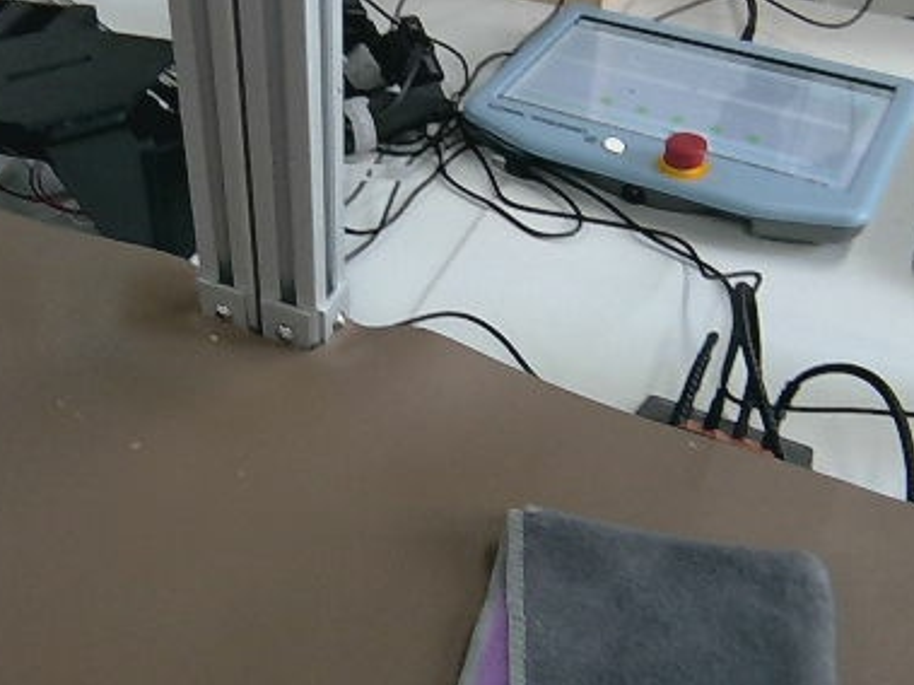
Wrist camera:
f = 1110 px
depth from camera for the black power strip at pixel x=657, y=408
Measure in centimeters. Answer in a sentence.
The picture puts the black power strip at pixel x=657, y=408 at a depth of 61.6cm.
